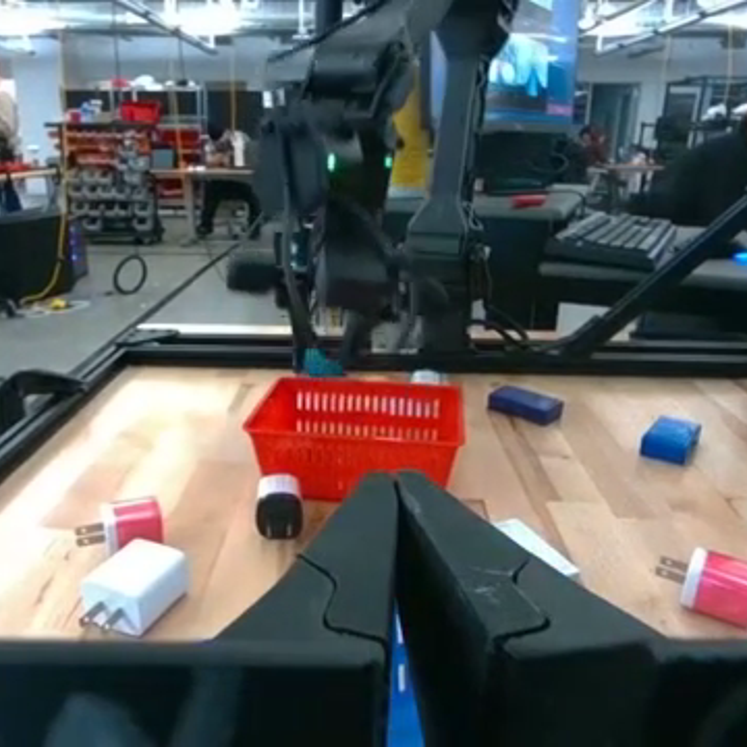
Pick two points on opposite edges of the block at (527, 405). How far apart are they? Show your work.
Actual size ≈ 6.6 cm
Endpoints: (490, 394), (559, 415)
Apparent size = √((559 - 490)² + (415 - 394)²) = 72 px
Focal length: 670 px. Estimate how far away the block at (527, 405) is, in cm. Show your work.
Depth = focal length × actual size / apparent size = 670 × 6.6 / 72 = 61.4 cm
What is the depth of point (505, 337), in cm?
77.9
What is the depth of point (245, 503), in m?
0.478
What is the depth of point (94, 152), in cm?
482.4
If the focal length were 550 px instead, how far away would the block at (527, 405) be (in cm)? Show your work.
Depth = focal length × actual size / apparent size = 550 × 6.6 / 72 = 50.4 cm
